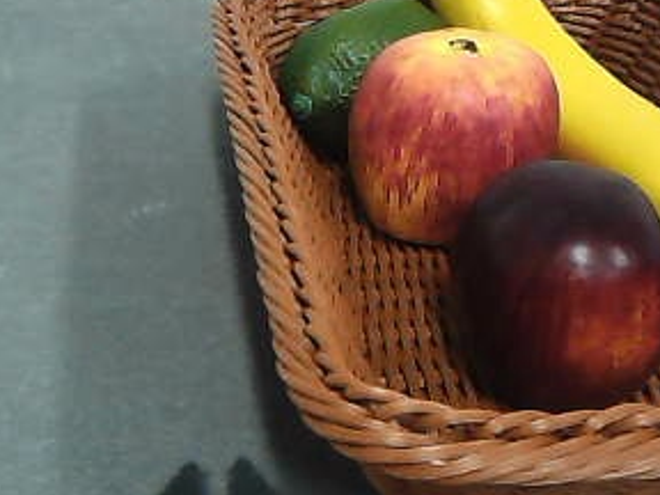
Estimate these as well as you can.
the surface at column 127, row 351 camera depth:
329 millimeters
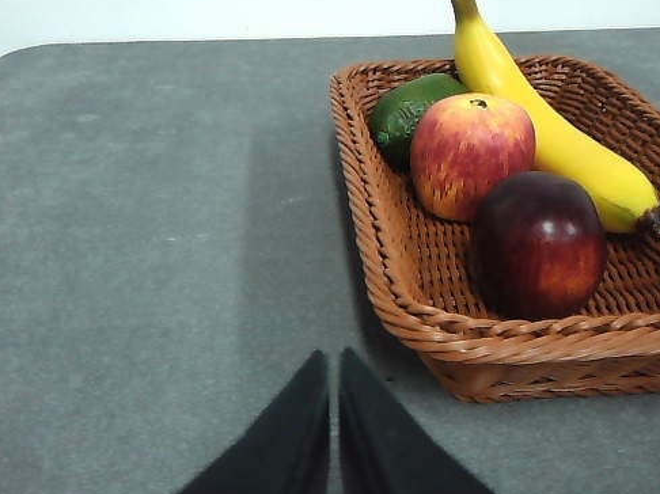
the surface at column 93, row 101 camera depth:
550 millimeters
